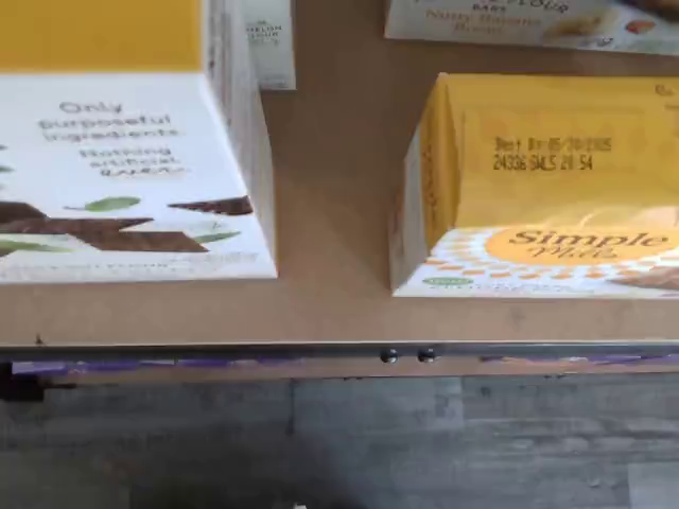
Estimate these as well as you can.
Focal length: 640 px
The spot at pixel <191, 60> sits 10 centimetres from the camera.
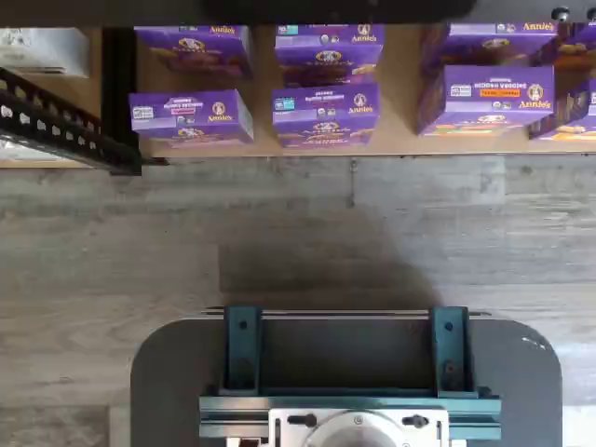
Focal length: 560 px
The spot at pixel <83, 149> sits 76 centimetres from the camera.
